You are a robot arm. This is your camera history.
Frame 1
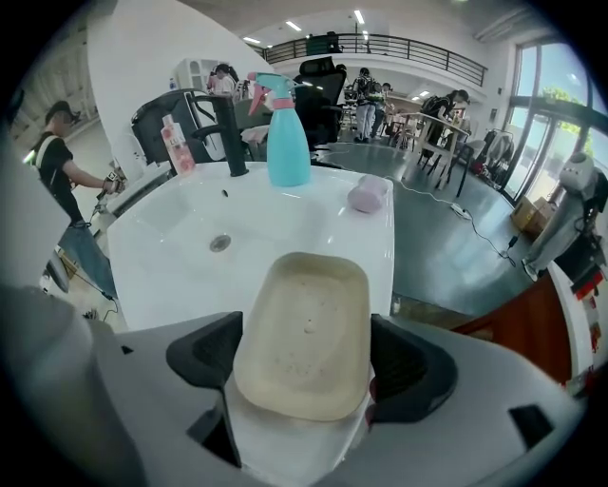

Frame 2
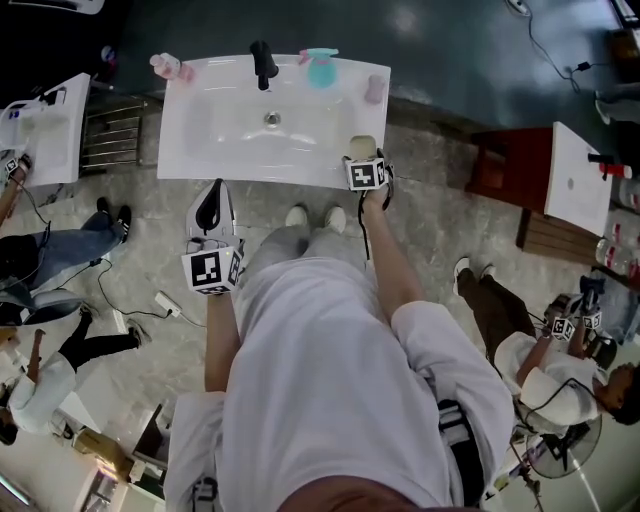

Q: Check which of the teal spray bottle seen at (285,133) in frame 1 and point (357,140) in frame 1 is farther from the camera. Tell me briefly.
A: Point (357,140) in frame 1, I'd say.
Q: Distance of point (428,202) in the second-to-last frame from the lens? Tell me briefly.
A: About 1.07 m.
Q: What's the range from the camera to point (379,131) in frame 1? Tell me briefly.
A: Depth: 3.17 m.
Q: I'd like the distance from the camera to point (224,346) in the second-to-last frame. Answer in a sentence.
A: The depth is 0.06 m.
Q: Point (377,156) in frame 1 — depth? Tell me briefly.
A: Depth: 1.91 m.
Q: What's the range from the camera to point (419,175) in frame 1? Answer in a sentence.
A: The depth is 1.50 m.
